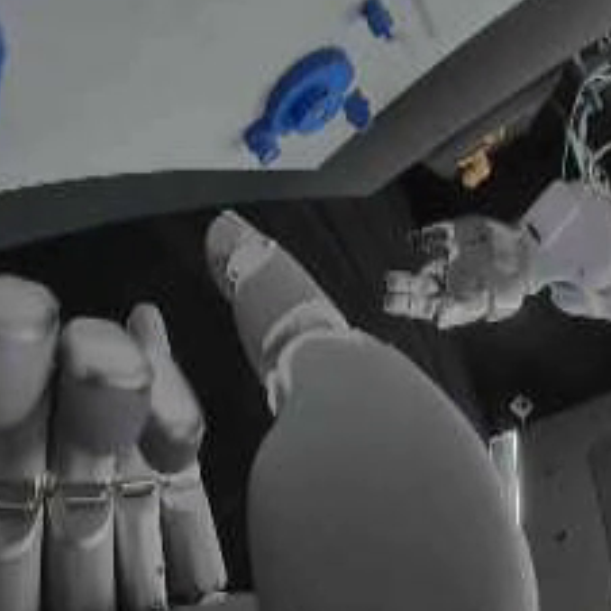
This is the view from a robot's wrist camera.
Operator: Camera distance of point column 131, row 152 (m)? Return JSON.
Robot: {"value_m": 0.178}
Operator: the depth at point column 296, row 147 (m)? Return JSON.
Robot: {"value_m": 0.315}
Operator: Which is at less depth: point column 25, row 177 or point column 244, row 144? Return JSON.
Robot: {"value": "point column 25, row 177"}
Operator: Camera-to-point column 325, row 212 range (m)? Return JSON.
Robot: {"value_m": 1.569}
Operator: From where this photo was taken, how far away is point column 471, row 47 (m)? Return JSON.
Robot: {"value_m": 0.334}
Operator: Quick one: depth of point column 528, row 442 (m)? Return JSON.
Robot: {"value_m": 2.540}
